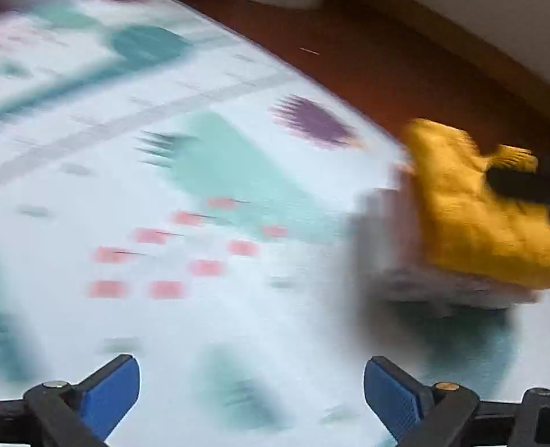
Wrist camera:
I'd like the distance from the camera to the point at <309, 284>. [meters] 0.460
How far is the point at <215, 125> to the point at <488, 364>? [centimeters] 49.4
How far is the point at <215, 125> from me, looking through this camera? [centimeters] 62.6
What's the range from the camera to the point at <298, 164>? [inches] 23.5
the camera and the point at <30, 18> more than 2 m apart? no
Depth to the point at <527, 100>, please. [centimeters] 102.0
